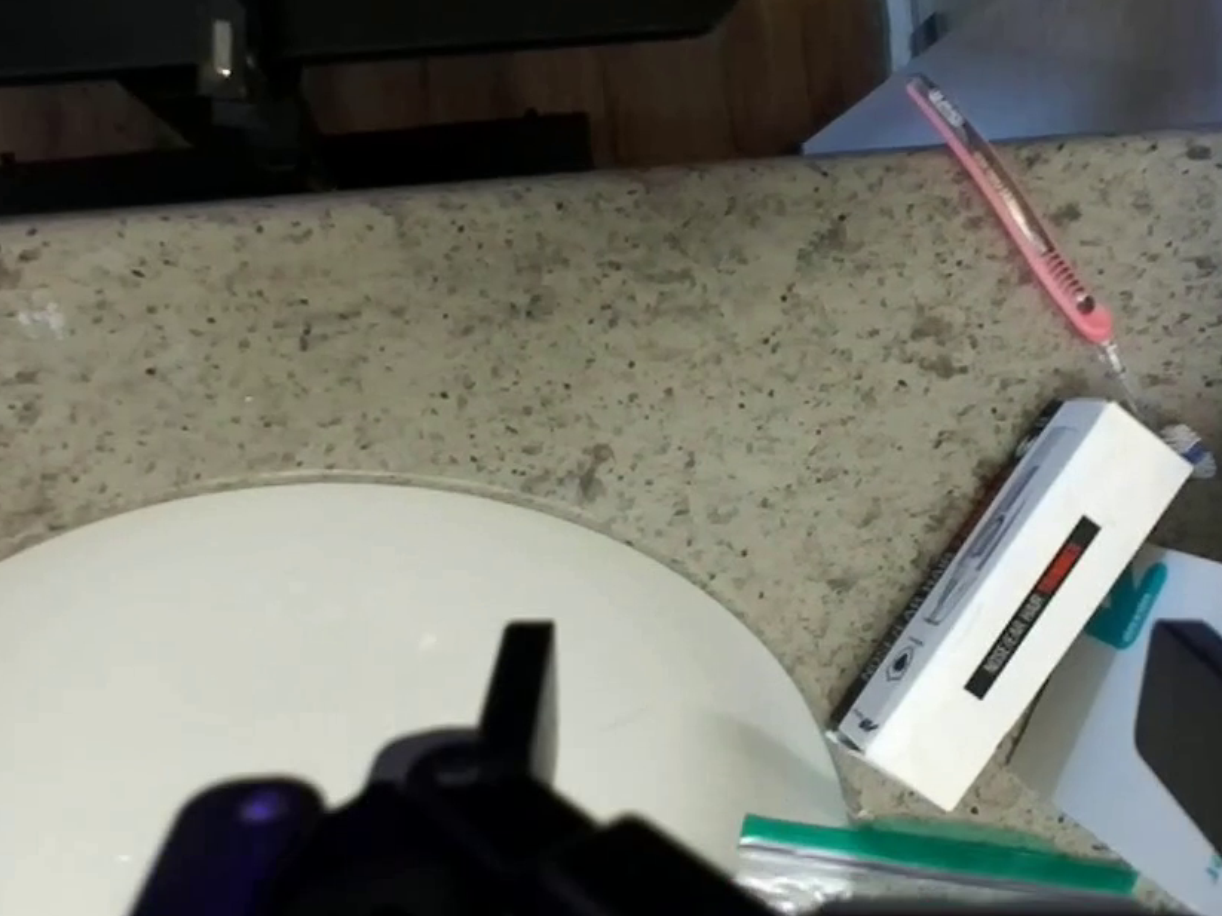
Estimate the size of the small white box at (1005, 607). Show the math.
Physical size ≈ 16.0 cm
Edges: (885, 776), (1139, 421)
Apparent size = sqrt((1139 - 885)^2 + (776 - 421)^2) = 437 px
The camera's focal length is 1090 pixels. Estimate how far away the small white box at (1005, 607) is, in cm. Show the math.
Distance from the camera = focal length * physical size / apparent size = 1090 * 16.0 / 437 = 39.9 cm
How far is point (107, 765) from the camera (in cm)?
40.3
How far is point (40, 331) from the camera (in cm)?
37.1
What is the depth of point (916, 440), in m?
0.43
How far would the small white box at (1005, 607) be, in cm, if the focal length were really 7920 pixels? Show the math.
Distance from the camera = focal length * physical size / apparent size = 7920 * 16.0 / 437 = 290.0 cm
